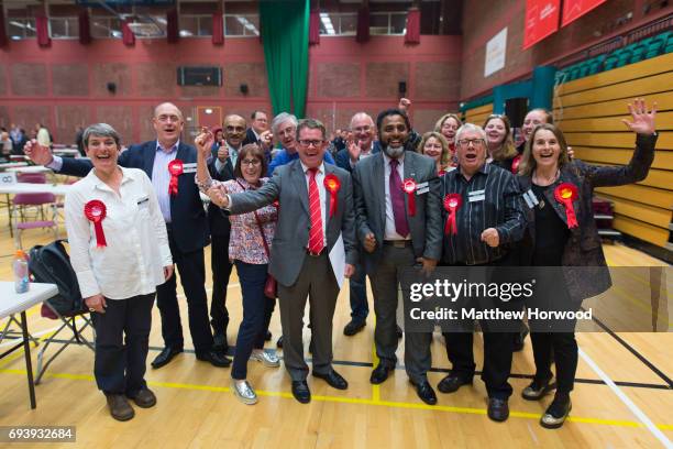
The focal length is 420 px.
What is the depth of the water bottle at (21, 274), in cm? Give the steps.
Edge pixels: (19, 249), (23, 293)
True size ~ 25.4 cm
Size in the image = sqrt((23 - 19)**2 + (293 - 249)**2) = 44 px
Distance = focal length * true size / size in the image = 420 * 25.4 / 44 = 242.5 cm
